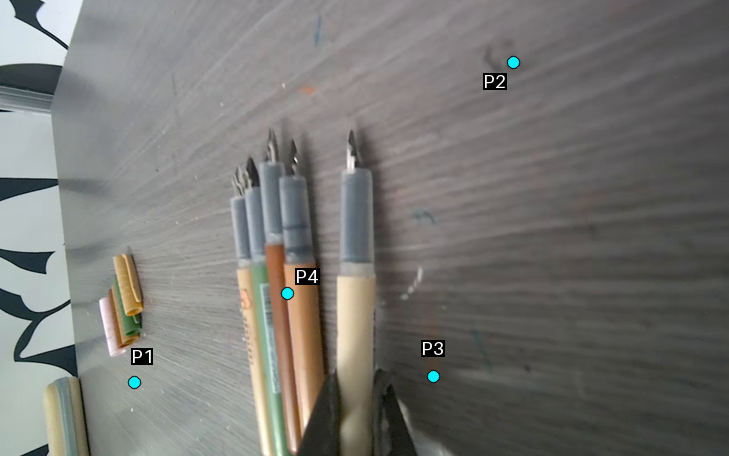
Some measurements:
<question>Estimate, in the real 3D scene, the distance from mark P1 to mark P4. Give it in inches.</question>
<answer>Roughly 12.3 inches</answer>
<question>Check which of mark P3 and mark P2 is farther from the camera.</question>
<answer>Mark P3</answer>
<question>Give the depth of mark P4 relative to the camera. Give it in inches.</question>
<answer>Roughly 4.6 inches</answer>
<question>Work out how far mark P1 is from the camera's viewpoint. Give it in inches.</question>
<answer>Roughly 12.3 inches</answer>
